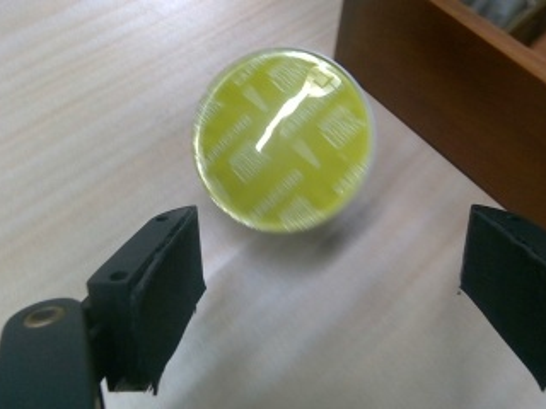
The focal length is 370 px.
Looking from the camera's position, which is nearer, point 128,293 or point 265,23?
point 128,293

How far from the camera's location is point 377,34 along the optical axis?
0.134 metres

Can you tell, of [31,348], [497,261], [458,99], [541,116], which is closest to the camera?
[31,348]

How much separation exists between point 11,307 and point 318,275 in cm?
10.3

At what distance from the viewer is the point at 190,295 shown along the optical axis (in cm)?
8.8

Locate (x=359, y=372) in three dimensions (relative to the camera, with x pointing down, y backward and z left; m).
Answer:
(0.055, -0.119, -0.028)

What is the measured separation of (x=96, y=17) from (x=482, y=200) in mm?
187

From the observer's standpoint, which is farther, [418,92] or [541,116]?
[418,92]

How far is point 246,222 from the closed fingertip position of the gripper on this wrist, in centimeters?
2.4

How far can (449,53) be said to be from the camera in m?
0.114

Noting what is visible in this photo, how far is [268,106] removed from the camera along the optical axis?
0.110 m

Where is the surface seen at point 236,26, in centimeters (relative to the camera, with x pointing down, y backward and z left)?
(-8.3, -17.4, 1.7)

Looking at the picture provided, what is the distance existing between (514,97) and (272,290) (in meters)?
0.098

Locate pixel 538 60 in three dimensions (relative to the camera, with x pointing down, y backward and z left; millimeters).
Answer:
(-40, -98, -74)

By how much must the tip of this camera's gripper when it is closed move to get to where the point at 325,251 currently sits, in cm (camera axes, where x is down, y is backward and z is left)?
(0.9, -2.1, -0.2)

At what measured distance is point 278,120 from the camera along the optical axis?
0.109m

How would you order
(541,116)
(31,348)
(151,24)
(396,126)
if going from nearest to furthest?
(31,348) → (541,116) → (396,126) → (151,24)

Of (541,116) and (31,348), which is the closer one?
(31,348)

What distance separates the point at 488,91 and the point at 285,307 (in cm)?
9.6

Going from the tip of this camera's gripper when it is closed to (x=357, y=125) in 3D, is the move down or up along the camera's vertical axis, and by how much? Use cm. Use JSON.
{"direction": "up", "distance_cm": 3.1}

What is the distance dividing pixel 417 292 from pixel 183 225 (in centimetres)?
8.7

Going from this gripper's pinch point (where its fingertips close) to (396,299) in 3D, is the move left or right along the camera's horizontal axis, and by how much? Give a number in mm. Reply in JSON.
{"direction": "right", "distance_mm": 27}

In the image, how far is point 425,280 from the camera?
0.423ft

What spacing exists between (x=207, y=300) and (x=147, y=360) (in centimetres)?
6.1

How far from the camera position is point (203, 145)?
0.113m

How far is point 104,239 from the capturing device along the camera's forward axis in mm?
136

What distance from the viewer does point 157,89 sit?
0.160 m
